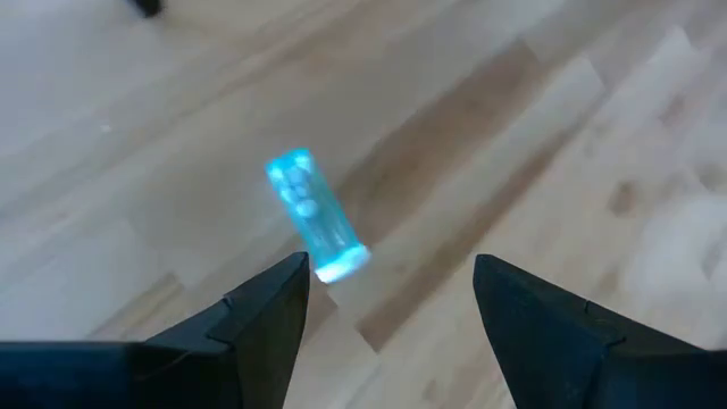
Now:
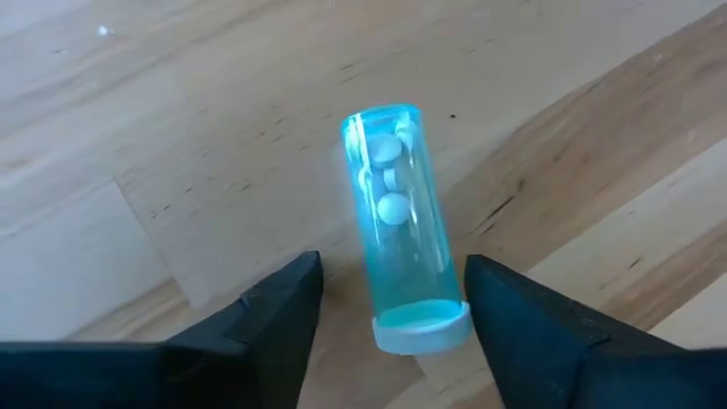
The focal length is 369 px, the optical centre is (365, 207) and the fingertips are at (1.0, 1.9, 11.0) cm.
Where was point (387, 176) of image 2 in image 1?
[299, 190]
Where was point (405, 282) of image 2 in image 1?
[328, 243]
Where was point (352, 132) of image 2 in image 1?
[274, 170]
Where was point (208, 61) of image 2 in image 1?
[174, 140]
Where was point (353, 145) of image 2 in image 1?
[275, 177]
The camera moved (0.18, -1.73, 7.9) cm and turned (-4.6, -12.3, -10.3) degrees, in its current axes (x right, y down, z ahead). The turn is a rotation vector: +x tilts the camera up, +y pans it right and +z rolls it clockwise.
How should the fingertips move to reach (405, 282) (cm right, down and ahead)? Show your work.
Same point in image 1: (328, 243)
Lens distortion: small
Without the rotation = (328, 243) rotated by (4.6, 12.3, 10.3) degrees = (404, 213)
Parallax in y = 213 − 282 = -69 px
Pixels from centre = 213 − 207 = 6 px
Depth = (focal length × move down − pixels from centre × move ahead) / parallax = (369 × (-1.73) − 6 × 7.9) / (-69) = (-638.37 − 47.4) / (-69) = -685.77 / (-69) = 9.9 cm
Right of the camera = (x − centre x) × depth / focal length = (405 − 365) × 9.9 / 369 = 1.1 cm
Down from the camera = (y − centre y) × depth / focal length = (282 − 207) × 9.9 / 369 = 2.0 cm
From the fingertips = (right, down, depth) − fingertips = (1.1, 2.0, 9.9) − (1.0, 1.9, 11.0) = (0.1, 0.1, -1.1) cm
Is that point where the fingertips would close? yes
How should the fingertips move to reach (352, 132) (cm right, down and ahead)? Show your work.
Same point in image 1: (274, 170)
Lens distortion: small, but the point shifts too little to triangulate reliably
Depth by eye ≈ 10.3 cm
Right of the camera = (x − centre x) × depth / focal length = (352 − 365) × 10.3 / 369 = -0.4 cm
Down from the camera = (y − centre y) × depth / focal length = (132 − 207) × 10.3 / 369 = -2.1 cm
From the fingertips = (right, down, depth) − fingertips = (-0.4, -2.1, 10.3) − (1.0, 1.9, 11.0) = (-1.4, -4.0, -0.7) cm
Is that point where the fingertips would close? no
